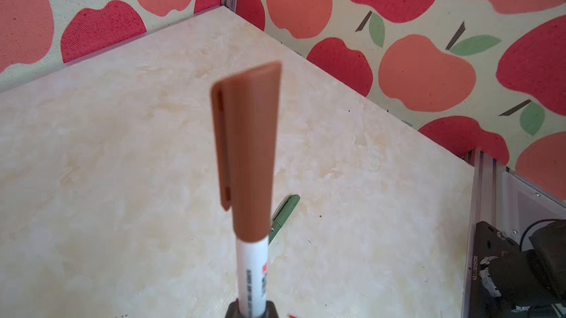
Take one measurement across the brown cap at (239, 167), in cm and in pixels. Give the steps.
Physical size ≈ 4.0 cm
Opposite edges: (235, 234), (246, 71)
Size in pixels = sqrt((246 - 235)^2 + (234 - 71)^2) = 163 px
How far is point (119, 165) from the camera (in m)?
0.322
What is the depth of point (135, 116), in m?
0.371
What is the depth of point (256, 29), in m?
0.590
